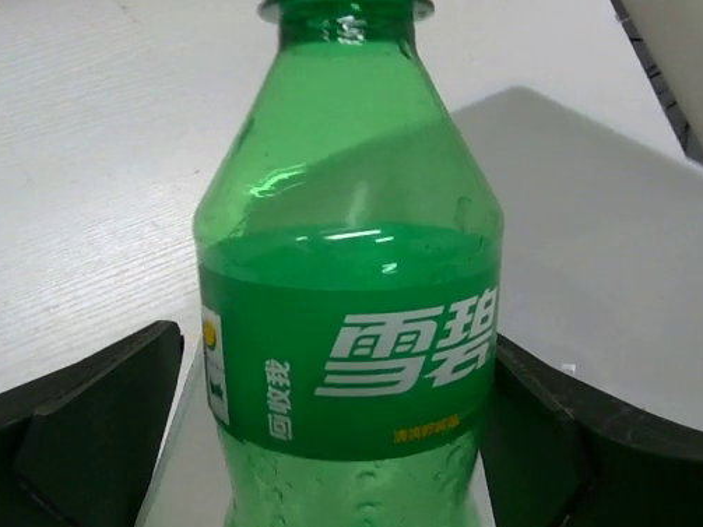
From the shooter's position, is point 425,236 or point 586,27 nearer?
point 425,236

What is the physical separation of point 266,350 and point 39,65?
16.45 inches

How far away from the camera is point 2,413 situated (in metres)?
0.08

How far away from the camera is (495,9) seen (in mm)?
518

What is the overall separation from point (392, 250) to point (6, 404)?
67mm

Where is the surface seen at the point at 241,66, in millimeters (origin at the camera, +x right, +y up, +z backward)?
(-90, 160, -446)

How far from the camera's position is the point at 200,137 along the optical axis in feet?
1.40

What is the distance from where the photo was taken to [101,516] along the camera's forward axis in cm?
10.0

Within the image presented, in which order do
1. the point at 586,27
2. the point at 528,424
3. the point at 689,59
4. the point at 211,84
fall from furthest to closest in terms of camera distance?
the point at 689,59, the point at 586,27, the point at 211,84, the point at 528,424

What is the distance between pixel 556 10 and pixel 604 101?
0.328 ft

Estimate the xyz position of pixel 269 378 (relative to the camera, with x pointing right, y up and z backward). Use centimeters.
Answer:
(-1.4, -2.0, -9.4)

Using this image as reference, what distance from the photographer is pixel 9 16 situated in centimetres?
40.8

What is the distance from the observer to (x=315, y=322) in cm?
8.9

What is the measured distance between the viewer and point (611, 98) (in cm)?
53.5

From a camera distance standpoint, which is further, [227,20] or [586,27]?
[586,27]

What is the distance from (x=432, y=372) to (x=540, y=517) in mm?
32

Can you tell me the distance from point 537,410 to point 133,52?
0.43 metres

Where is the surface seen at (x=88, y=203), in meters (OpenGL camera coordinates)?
(-0.193, 0.044, -0.399)

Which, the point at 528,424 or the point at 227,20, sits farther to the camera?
the point at 227,20

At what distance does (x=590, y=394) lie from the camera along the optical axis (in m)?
0.10

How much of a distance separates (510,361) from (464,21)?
0.47m

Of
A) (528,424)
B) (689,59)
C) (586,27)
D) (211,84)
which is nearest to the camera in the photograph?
(528,424)

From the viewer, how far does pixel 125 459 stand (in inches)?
4.37
